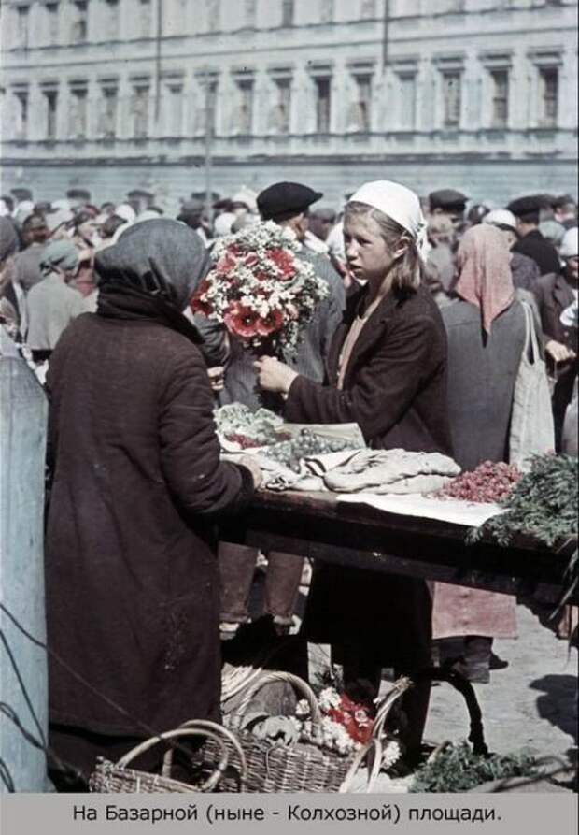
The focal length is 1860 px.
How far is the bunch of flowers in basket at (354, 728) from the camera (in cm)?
510.5
